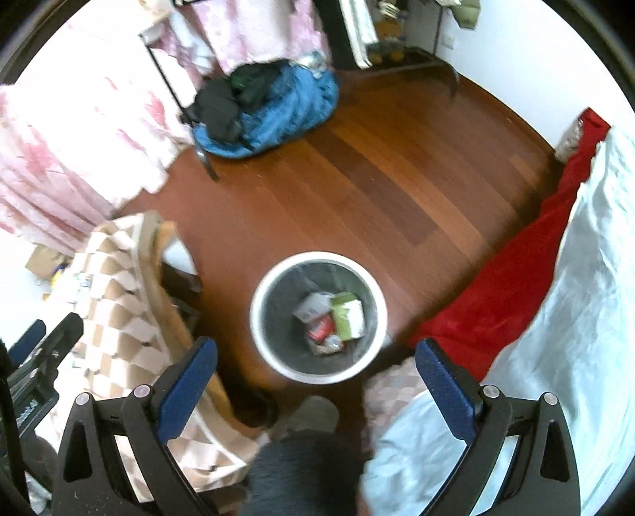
> Taking 0.29 m as the threshold, is the round white-rimmed waste bin at pixel (260,290) beyond it from the camera? (Y/N)
Y
> So is the surface at (404,130) further from the camera than 1.6 m, would you say? (Y/N)
N
> Give the depth of the surface at (410,128) relative to the camera. In m, please.
0.862 m
> The red can at pixel (322,332) is how far from the camera (m)?
0.570 m
> The surface at (485,196) is how far from the camera (m)?
0.741 m
